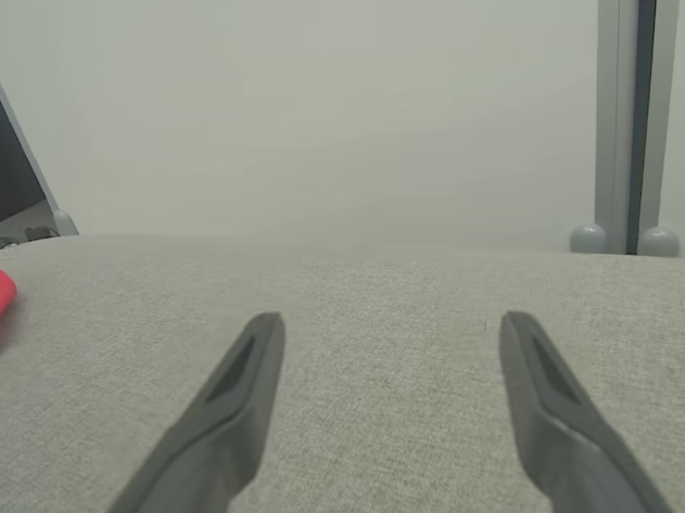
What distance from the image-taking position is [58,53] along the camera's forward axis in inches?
33.49

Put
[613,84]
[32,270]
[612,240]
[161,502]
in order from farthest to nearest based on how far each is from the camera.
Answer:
1. [612,240]
2. [613,84]
3. [32,270]
4. [161,502]

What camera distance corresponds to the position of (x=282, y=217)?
776mm

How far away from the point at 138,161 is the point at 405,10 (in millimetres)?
503

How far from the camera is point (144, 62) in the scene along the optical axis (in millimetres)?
774

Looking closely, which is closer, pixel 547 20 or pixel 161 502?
pixel 161 502

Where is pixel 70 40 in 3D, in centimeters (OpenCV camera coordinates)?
(-40.2, -31.9, 82.7)

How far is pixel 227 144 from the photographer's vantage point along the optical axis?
2.515 feet

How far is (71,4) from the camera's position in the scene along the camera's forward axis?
79.5cm

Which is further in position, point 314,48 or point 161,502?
point 314,48

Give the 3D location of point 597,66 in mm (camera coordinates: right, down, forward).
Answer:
(243, -182, 499)

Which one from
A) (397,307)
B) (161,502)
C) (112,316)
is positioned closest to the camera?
(161,502)

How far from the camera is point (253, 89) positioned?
706 millimetres

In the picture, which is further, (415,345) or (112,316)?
(112,316)

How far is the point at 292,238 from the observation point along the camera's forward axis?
30.81 inches

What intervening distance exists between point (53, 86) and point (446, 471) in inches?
37.15

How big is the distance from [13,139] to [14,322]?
1714 mm

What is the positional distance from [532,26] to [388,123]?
18.9cm

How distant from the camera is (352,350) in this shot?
22.2cm

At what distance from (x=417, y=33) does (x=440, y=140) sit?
11.6 centimetres

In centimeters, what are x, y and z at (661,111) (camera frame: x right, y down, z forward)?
(30.0, -13.7, 48.4)

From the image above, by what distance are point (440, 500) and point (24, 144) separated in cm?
106.4

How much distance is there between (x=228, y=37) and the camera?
69.1cm
